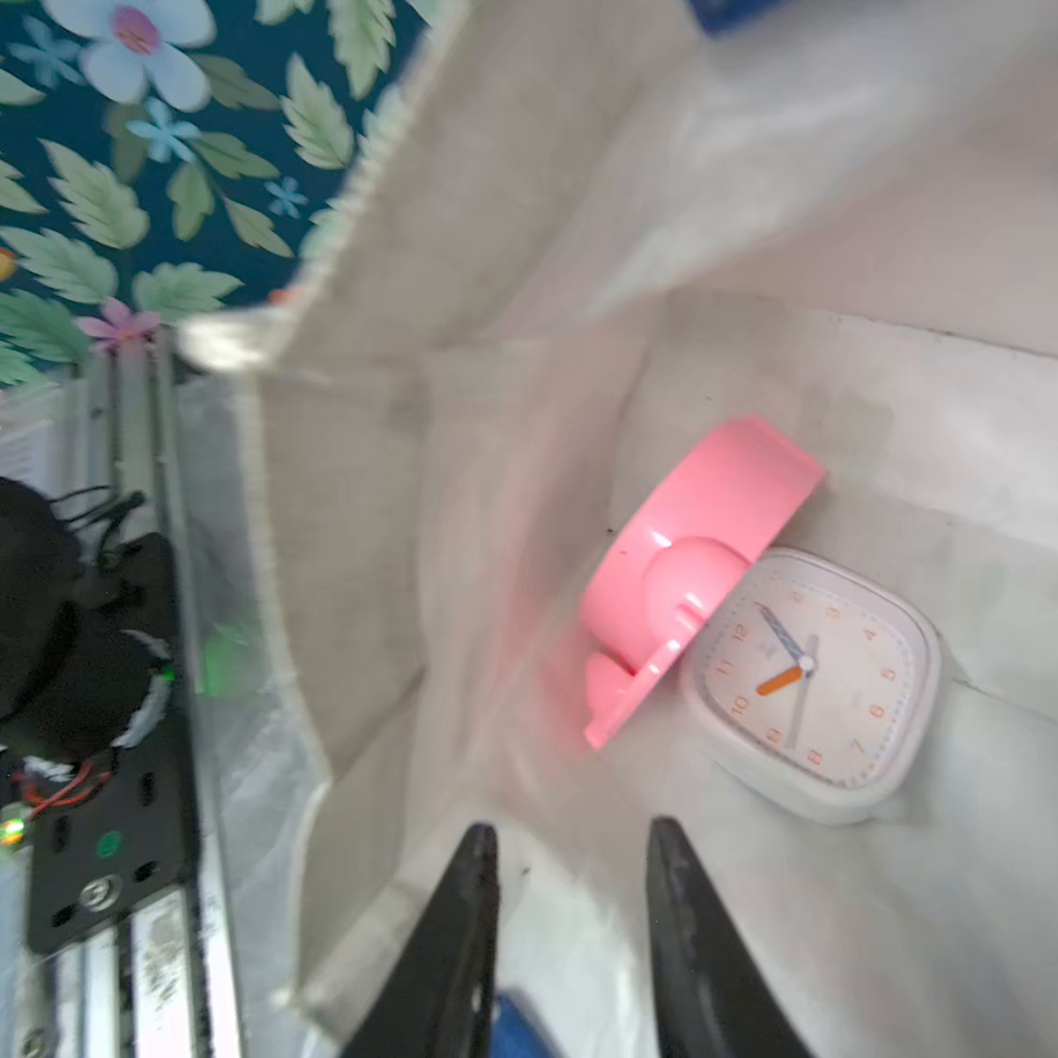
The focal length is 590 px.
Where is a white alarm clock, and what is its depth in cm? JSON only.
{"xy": [814, 659], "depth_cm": 24.5}
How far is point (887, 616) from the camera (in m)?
0.247
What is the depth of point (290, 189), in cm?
49.0
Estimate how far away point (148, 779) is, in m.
0.300
